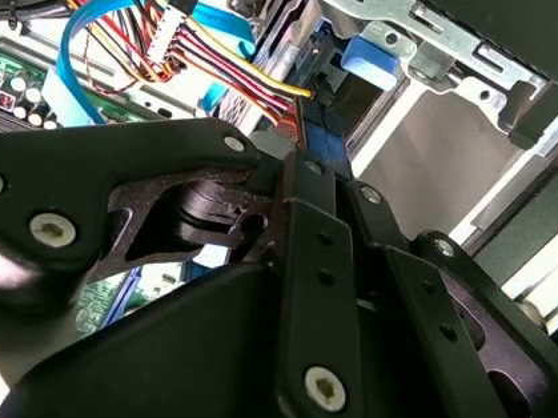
Query: What's farther from the viewpoint: the surface at x=12, y=238 or the surface at x=485, y=15? Tell me briefly.
Result: It would be the surface at x=485, y=15.
Query: What's farther from the viewpoint: the surface at x=398, y=241 or the surface at x=187, y=396? Tell me briefly.
Result: It would be the surface at x=398, y=241.
Query: What's farther from the viewpoint: the surface at x=294, y=334 or the surface at x=345, y=172? Tell me briefly.
Result: It would be the surface at x=345, y=172.
Query: What's the z-distance of the surface at x=294, y=401 from the camera? Report lengths in cm. Tell me briefly.
Result: Somewhere near 6.3cm.
Query: Roughly how far is the surface at x=345, y=172 from the surface at x=398, y=241 in the actual scene? Report lengths in cm. Tell me briefly.
Result: About 2.8cm.
